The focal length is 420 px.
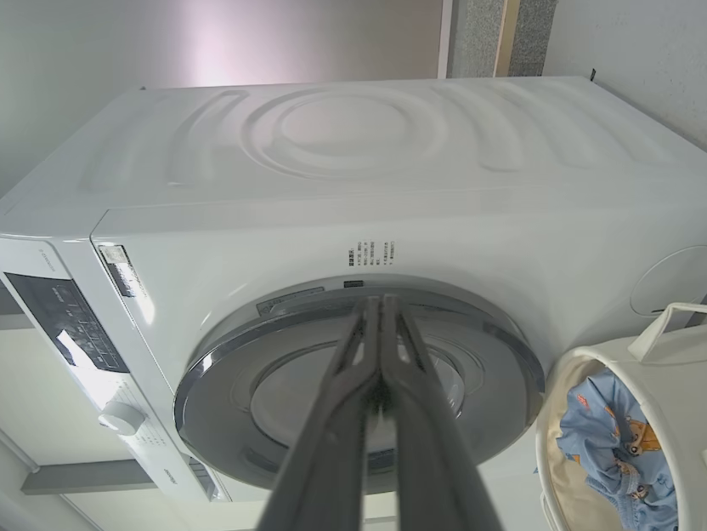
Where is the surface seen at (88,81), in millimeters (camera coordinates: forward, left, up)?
(1128, 712, 494)

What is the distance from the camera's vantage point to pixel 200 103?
0.631 m

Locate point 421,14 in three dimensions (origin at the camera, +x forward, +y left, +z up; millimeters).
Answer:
(1092, -179, 679)

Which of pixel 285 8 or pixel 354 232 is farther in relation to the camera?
pixel 285 8

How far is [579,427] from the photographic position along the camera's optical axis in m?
0.459

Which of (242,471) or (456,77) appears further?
(456,77)

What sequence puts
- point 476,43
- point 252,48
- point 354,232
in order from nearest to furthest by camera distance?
point 354,232 < point 476,43 < point 252,48

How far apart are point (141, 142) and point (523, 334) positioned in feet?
1.773

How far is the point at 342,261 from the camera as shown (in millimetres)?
422

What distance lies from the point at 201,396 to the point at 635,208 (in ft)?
1.705

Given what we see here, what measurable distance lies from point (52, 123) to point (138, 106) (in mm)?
776

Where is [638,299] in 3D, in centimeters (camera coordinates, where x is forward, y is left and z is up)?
(48.9, -34.8, -4.3)

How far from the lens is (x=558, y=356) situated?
555 mm

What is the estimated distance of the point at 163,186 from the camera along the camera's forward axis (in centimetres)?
45.6

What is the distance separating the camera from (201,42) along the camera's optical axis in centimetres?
109.5

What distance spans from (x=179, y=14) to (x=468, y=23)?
2.390ft

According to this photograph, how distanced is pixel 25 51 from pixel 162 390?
106.4cm

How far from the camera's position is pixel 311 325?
1.418 ft

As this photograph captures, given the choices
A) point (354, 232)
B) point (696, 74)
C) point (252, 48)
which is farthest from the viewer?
point (252, 48)

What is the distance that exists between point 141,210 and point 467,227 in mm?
322

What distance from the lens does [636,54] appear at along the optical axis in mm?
612

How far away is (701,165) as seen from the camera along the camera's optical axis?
0.460 meters

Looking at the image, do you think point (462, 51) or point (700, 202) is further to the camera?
point (462, 51)
